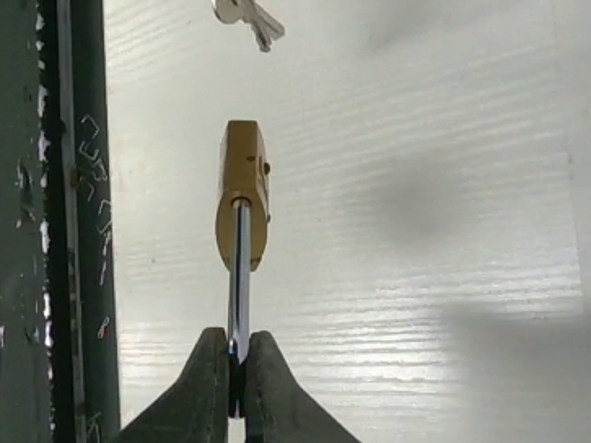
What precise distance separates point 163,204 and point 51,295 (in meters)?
0.083

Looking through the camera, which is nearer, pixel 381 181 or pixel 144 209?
pixel 381 181

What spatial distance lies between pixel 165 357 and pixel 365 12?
6.26 inches

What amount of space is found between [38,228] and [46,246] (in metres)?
0.011

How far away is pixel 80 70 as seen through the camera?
1.083 ft

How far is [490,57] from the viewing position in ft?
0.707

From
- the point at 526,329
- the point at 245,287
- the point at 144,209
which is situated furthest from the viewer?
the point at 144,209

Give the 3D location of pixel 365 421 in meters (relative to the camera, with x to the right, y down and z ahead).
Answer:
(0.024, 0.070, 0.221)

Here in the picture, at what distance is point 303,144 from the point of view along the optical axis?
0.806ft

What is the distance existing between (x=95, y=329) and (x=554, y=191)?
0.219 m

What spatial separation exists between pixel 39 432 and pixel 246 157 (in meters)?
0.219

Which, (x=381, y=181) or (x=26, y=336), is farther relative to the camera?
(x=26, y=336)

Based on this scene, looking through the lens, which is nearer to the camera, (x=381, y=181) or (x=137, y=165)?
(x=381, y=181)

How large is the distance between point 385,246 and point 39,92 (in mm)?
204

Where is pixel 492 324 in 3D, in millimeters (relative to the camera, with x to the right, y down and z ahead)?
(62, 33, 205)

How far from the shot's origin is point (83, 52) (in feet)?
1.084

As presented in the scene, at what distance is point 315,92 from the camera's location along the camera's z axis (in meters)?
0.246

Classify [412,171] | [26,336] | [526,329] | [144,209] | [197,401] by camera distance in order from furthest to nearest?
[26,336], [144,209], [412,171], [526,329], [197,401]

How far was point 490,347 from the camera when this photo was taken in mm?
205

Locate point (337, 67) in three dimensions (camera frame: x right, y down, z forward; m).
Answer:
(0.015, -0.056, 0.242)

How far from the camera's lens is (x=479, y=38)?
0.218 m

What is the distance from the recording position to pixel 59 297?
12.17 inches

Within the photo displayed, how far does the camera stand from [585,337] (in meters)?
0.193
